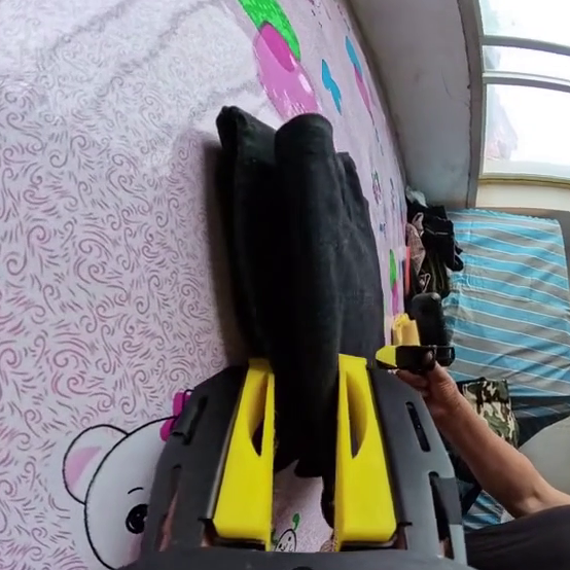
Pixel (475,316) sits 54 inches from the camera.
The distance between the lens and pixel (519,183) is 64 inches.
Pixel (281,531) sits 7 inches from the camera.
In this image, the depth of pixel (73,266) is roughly 3 inches.
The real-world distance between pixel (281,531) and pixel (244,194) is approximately 9 inches.
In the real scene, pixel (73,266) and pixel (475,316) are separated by 67 inches, point to point.
